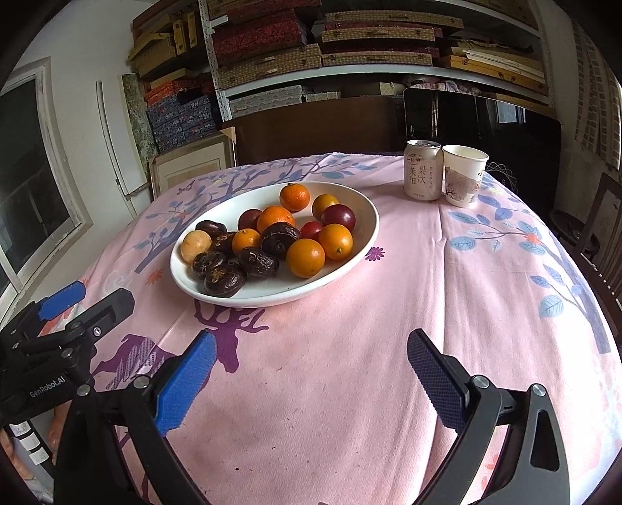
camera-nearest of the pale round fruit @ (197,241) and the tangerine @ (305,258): tangerine
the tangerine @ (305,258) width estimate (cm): 3.7
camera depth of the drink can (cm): 29.5
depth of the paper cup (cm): 25.8
